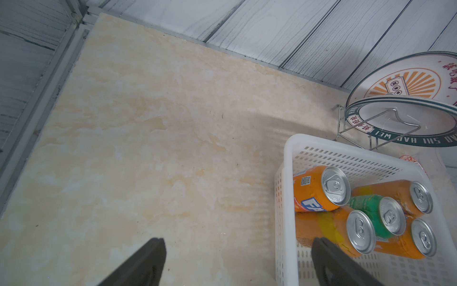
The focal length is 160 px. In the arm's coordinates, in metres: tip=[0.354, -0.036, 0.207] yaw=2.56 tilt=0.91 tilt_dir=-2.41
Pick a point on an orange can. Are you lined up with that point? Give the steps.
Orange can: pixel (321, 185)
Where the gripper would land, going straight down: (196, 227)
Offset right in the picture ≈ 0.153 m
Offset up in the picture ≈ 0.051 m
Picture right, in the arm's axes = (cos(yaw), sin(yaw)) = (cos(2.56), sin(2.56)) = (-0.836, 0.549)
Picture up, in the arm's axes = (-sin(yaw), cos(yaw)) = (-0.549, -0.836)
Move = offset right × picture right + offset up × picture up = 0.153 × (-0.836, 0.549) + 0.051 × (-0.549, -0.836) = (-0.156, 0.041) m
Target = tip + move = (0.354, -0.036) + (-0.156, 0.041) = (0.198, 0.005) m
Distance to move = √((-0.156)² + 0.041²) = 0.161 m
Lined up (within 0.02 m)? 0.161 ≥ 0.02, so no
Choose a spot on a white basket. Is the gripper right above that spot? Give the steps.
White basket: pixel (367, 167)
Where the gripper would land, going straight down: (196, 227)
Offset right in the picture ≈ 0.327 m
Offset up in the picture ≈ 0.104 m
Picture right, in the arm's axes = (cos(yaw), sin(yaw)) = (cos(2.56), sin(2.56)) = (-0.836, 0.549)
Picture up, in the arm's axes = (-sin(yaw), cos(yaw)) = (-0.549, -0.836)
Move = offset right × picture right + offset up × picture up = 0.327 × (-0.836, 0.549) + 0.104 × (-0.549, -0.836) = (-0.330, 0.093) m
Target = tip + move = (0.354, -0.036) + (-0.330, 0.093) = (0.024, 0.057) m
Distance to move = √((-0.330)² + 0.093²) = 0.343 m
Lined up (within 0.02 m)? 0.343 ≥ 0.02, so no
